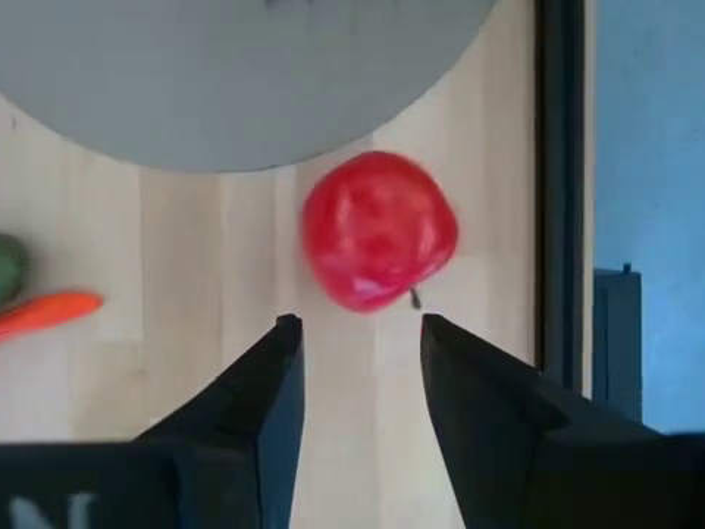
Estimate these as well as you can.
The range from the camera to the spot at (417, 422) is 29 cm.
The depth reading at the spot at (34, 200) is 26 cm.
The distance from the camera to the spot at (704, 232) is 119 cm.
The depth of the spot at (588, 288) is 29 cm.
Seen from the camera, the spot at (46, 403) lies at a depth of 26 cm.
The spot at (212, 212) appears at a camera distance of 27 cm.
